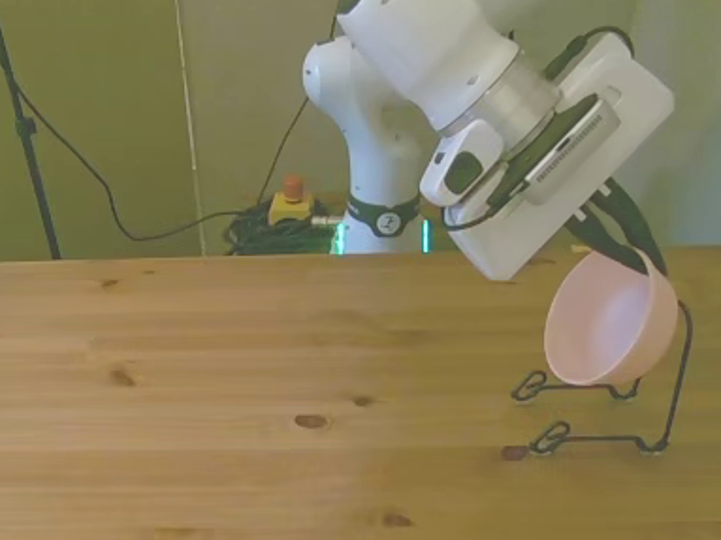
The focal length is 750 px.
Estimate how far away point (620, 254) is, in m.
0.609
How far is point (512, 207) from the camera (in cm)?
59.3
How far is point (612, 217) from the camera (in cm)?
60.2
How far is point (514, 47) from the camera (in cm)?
56.0
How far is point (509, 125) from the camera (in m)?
0.555
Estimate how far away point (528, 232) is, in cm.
59.7
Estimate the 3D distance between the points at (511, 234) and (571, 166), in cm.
6.9
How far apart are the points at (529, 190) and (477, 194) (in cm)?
4.5
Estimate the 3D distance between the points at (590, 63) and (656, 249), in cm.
16.0
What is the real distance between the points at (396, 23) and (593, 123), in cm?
17.6
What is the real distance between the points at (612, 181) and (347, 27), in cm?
24.4
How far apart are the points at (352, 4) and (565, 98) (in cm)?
17.9
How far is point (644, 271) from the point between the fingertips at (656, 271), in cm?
1.9
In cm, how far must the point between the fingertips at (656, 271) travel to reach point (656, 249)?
2.5
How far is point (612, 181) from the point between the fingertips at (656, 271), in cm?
9.0
